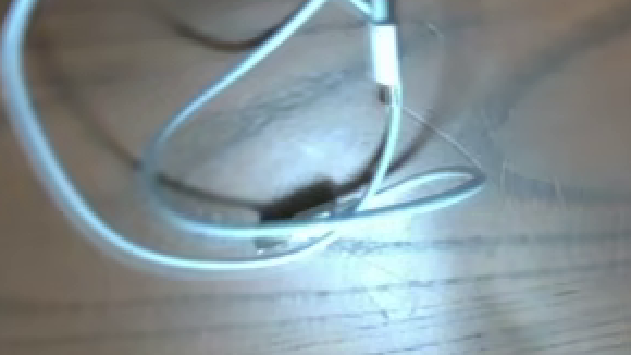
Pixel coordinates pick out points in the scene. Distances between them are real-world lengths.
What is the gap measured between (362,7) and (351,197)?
0.198 feet

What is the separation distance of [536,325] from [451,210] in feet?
0.189

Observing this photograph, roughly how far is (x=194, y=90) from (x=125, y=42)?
22mm

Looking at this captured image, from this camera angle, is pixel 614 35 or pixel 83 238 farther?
pixel 83 238

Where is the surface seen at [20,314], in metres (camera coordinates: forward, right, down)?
(0.247, -0.095, 0.045)

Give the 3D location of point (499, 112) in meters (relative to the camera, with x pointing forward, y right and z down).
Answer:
(0.209, 0.056, -0.020)

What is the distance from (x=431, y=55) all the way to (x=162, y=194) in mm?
93

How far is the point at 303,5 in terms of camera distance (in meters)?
0.198

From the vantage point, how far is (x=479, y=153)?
216 millimetres

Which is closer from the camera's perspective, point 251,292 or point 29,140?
point 29,140

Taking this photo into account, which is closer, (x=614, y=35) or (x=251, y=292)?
(x=614, y=35)

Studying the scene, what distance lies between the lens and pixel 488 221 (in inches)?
8.88

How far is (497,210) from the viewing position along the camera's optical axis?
22.4 centimetres

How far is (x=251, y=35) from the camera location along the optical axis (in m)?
0.203

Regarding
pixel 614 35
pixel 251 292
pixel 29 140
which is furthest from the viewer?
pixel 251 292

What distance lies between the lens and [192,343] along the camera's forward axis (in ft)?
0.820

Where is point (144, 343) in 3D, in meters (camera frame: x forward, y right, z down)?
(0.250, -0.057, 0.056)

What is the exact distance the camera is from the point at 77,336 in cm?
25.0

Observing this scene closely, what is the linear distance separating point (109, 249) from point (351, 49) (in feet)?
0.330

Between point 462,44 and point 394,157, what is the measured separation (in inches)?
1.58

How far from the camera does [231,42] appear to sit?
0.204 meters

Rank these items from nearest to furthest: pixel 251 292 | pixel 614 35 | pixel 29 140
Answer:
pixel 614 35 < pixel 29 140 < pixel 251 292

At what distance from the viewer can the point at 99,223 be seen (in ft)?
0.757
